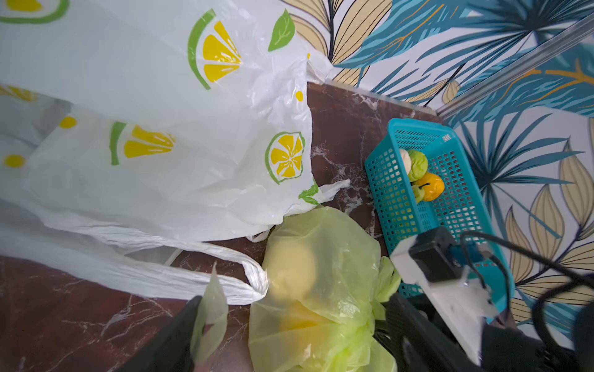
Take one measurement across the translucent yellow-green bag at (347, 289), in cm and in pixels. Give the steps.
Physical span ≈ 14.9 cm
Opposite edges: (269, 289), (396, 289)
Span in pixels = 396 - 269 = 127 px
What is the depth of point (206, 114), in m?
0.218
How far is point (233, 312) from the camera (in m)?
0.269
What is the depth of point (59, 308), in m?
0.202
